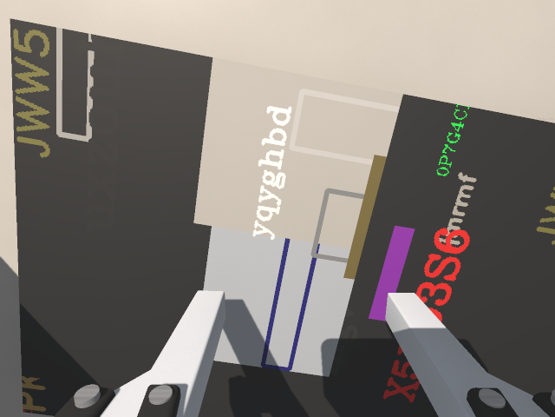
**Question:** Does the book seen at (268,228) lie closer than 1.9 cm to the tips of the claw?
(1) Yes
(2) No
**Answer:** (2)

**Question:** how far to strafe and how far to raise or lower to aim at point (365,25)
(1) left: 2 cm, down: 10 cm
(2) right: 2 cm, down: 10 cm
(3) right: 2 cm, up: 10 cm
(4) left: 2 cm, up: 10 cm
**Answer:** (3)

**Question:** Euclidean distance, fingertips → point (476,52)?
(1) 42 cm
(2) 11 cm
(3) 27 cm
(4) 17 cm
**Answer:** (2)

**Question:** How far is point (519,181) laterally from where the fingertips are?
(1) left: 8 cm
(2) right: 8 cm
**Answer:** (2)

**Question:** How far to go forward till I'm level with point (365,25)?
(1) 4 cm
(2) 6 cm
(3) 2 cm
(4) 1 cm
**Answer:** (3)

